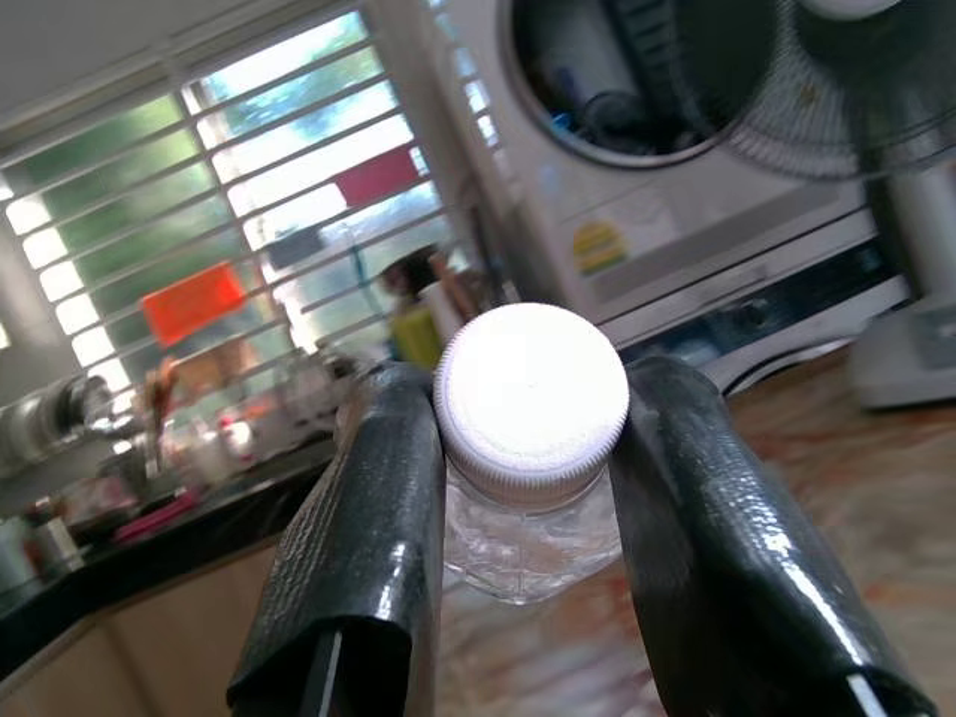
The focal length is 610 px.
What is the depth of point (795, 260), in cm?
102.1
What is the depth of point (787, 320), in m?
1.02
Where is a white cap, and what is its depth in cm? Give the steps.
Position in the image: (532, 395)
Edge pixels: (480, 491), (574, 314)
Apparent size = √((574 - 480)² + (491 - 314)²) = 200 px
True size ≈ 3.1 cm
Depth = focal length · true size / apparent size = 610 · 3.1 / 200 = 9.5 cm
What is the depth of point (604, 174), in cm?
101.8
